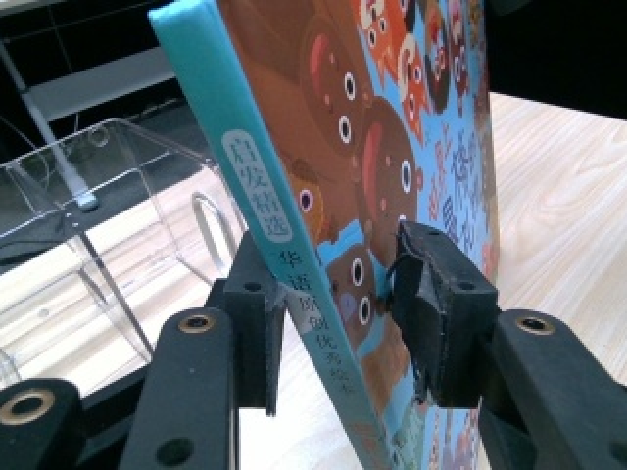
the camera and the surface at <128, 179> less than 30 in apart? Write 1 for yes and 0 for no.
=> 0
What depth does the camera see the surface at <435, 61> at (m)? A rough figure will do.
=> 0.18 m
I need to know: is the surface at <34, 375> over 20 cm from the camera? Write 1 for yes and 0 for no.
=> 1
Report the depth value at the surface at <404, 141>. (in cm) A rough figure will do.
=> 14 cm
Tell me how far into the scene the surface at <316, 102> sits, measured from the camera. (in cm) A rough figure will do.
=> 8 cm
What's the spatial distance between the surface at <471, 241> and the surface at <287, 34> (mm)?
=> 197 mm
